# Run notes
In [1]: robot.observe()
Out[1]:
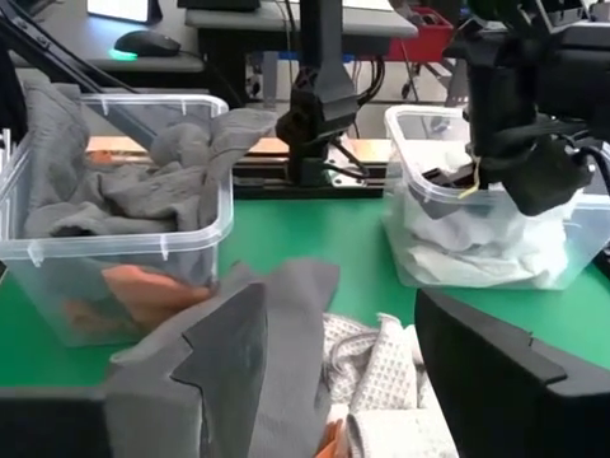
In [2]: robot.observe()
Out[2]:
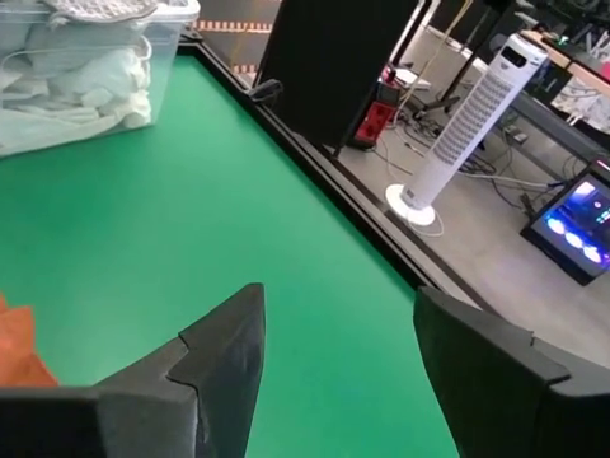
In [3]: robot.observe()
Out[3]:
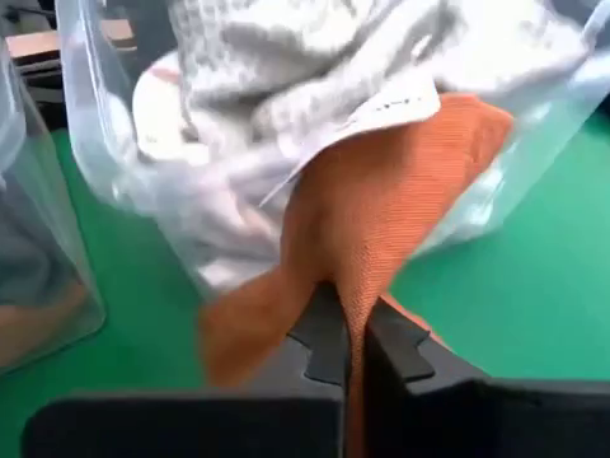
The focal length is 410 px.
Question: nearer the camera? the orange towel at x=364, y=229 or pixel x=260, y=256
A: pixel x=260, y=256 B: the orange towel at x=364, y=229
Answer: B

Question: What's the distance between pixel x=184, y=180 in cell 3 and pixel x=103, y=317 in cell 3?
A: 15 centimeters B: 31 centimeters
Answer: A

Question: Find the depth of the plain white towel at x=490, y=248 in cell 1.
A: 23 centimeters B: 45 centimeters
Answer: B

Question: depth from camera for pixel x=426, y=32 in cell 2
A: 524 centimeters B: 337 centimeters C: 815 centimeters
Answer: B

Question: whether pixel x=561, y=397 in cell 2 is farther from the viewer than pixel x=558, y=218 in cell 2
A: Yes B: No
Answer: B

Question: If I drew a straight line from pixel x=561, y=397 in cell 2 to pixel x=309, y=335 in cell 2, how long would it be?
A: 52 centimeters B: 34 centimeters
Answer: B

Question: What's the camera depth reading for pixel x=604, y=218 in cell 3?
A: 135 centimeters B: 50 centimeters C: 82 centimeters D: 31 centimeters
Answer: D

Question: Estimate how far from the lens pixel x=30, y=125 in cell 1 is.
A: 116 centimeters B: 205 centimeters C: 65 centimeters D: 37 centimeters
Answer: D

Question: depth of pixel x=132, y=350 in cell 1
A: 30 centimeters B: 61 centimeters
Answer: A

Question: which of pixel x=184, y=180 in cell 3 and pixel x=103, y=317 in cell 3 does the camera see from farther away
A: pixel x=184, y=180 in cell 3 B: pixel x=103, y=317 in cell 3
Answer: B

